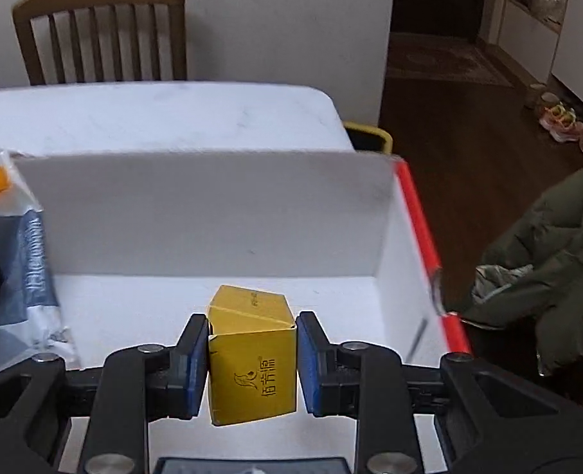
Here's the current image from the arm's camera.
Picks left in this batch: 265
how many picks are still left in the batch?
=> 265 picks
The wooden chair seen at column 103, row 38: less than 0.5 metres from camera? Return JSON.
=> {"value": false}
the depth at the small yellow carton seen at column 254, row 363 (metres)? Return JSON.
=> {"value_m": 0.133}
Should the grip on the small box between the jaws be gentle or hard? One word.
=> Gentle
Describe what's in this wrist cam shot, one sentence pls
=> A black two-jaw gripper is holding a small box over a white bin, with a plastic packet at the left, a white table and wooden chair behind, and a dark floor on the right.
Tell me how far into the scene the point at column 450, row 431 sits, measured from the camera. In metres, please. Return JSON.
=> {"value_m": 0.080}
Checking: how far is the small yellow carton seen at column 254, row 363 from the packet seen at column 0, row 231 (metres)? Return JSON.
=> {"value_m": 0.110}
